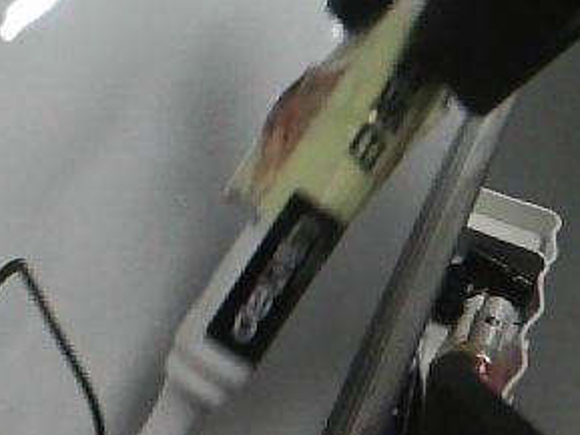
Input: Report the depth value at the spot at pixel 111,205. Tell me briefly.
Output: 0.277 m.
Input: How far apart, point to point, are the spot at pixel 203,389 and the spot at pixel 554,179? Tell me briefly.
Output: The distance is about 1.485 m.
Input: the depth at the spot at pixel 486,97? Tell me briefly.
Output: About 0.178 m.
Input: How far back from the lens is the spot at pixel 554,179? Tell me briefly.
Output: I'd estimate 1.579 m.
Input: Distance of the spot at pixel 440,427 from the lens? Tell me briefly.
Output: 0.105 m or so.
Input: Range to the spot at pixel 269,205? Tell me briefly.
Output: 0.163 m or so.
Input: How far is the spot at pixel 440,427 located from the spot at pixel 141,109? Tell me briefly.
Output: About 0.207 m apart.
